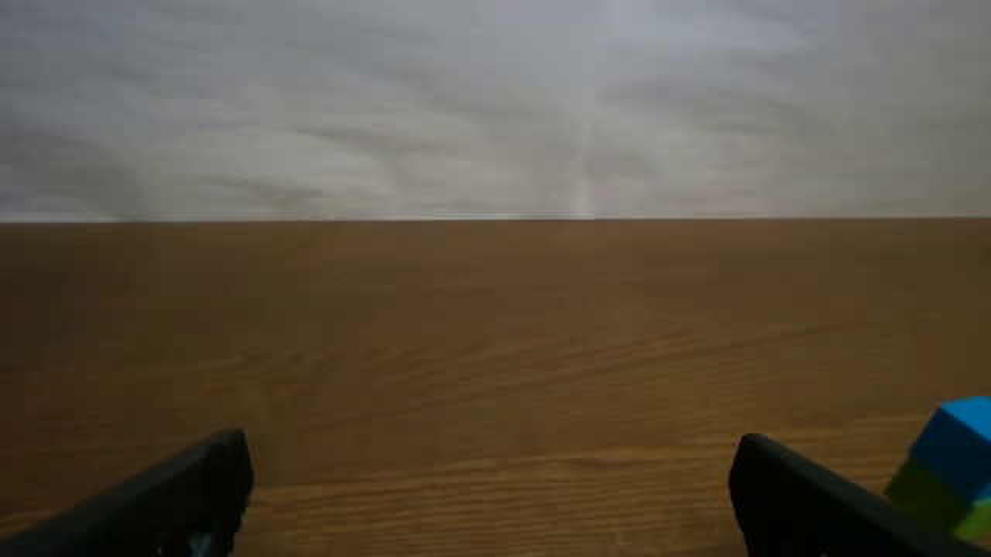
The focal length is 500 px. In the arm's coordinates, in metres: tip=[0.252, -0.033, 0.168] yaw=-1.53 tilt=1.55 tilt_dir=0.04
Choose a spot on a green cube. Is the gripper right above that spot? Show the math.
Green cube: pixel (932, 498)
Where the gripper would land: below the picture
Gap right in the picture ≈ 0.200 m
Gap up in the picture ≈ 0.093 m
Picture right, in the arm's axes = (cos(yaw), sin(yaw)) = (cos(-1.53), sin(-1.53)) = (0.041, -0.999)
Picture up, in the arm's axes = (-sin(yaw), cos(yaw)) = (0.999, 0.041)
Move = gap right * picture right + gap up * picture up = 0.200 * (0.041, -0.999) + 0.093 * (0.999, 0.041) = (0.101, -0.196) m
Goal = tip + move = (0.252, -0.033) + (0.101, -0.196) = (0.353, -0.229) m
Distance to move = sqrt(0.101^2 + (-0.196)^2) = 0.220 m
Lined up (within 0.02 m)? 0.220 >= 0.02, so no
